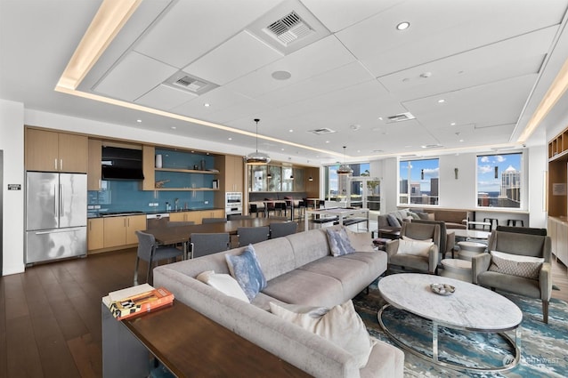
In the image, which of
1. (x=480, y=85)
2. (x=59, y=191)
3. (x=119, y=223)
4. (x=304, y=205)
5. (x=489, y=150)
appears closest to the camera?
(x=480, y=85)

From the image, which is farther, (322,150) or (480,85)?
(322,150)

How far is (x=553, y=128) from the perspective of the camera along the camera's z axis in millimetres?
5481

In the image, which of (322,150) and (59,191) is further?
(322,150)

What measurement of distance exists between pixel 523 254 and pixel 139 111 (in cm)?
655

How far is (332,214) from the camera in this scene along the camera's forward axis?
6.79m

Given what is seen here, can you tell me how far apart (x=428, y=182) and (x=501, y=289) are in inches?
315

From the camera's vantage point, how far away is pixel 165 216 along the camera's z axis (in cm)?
658

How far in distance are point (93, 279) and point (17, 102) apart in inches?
127

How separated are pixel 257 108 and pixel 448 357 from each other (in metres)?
4.27

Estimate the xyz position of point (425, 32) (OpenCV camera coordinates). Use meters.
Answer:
(1.30, -1.45, 2.36)

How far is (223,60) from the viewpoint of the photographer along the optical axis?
288cm

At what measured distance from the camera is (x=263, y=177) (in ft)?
35.2

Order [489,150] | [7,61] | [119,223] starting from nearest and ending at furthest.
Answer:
[7,61] < [119,223] < [489,150]

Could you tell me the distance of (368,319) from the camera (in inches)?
111

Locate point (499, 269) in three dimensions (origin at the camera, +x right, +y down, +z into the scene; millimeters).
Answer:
(2787, 1038, 3314)

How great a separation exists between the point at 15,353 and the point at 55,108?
161 inches

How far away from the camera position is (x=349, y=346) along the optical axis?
121 centimetres

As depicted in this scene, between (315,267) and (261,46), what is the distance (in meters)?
2.60

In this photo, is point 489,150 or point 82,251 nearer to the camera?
point 82,251

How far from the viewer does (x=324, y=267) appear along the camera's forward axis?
3.21 m

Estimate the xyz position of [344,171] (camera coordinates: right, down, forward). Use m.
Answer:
(2.21, -0.65, 9.25)

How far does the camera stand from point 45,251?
15.7 feet
